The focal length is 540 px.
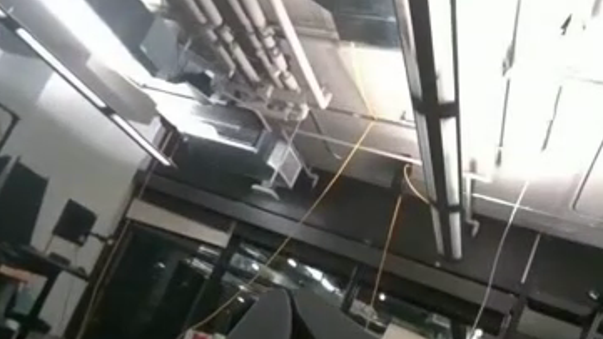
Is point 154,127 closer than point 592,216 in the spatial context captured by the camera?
No

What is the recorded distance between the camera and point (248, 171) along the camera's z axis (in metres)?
5.246

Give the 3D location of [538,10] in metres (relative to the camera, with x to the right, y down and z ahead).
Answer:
(1.106, -0.740, 2.717)

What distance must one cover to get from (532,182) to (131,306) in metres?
3.627

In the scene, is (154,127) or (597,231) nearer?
(597,231)

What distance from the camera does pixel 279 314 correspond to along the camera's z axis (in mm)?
90

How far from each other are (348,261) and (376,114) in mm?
1408

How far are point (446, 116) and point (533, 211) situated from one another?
81.20 inches

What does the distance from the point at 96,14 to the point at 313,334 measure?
3.944 meters

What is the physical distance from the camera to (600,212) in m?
4.184

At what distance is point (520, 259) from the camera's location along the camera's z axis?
4.669 metres

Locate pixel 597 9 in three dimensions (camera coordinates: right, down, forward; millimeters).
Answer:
(1335, -723, 2650)

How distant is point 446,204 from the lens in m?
3.618

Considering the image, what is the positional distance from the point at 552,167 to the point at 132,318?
12.291ft

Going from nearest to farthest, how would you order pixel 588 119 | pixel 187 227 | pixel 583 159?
pixel 588 119
pixel 583 159
pixel 187 227

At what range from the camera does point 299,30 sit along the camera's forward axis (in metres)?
3.693

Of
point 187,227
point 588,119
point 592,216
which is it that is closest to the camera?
point 588,119

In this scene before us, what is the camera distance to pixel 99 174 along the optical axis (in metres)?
5.031

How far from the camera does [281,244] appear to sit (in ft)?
16.702

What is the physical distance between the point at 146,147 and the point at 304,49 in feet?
6.836

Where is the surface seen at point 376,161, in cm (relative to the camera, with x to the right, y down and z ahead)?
(66.2, -6.7, 498.6)

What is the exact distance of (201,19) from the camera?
367.5cm

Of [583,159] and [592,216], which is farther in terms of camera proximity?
[592,216]
